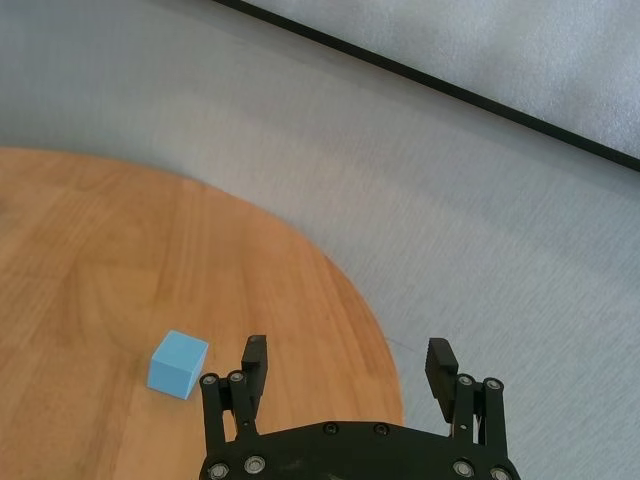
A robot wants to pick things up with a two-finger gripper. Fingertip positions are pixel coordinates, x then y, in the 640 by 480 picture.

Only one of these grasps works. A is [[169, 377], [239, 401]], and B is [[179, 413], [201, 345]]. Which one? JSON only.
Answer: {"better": "B", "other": "finger_hits_object"}

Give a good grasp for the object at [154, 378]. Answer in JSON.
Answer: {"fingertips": [[142, 360], [211, 384]]}

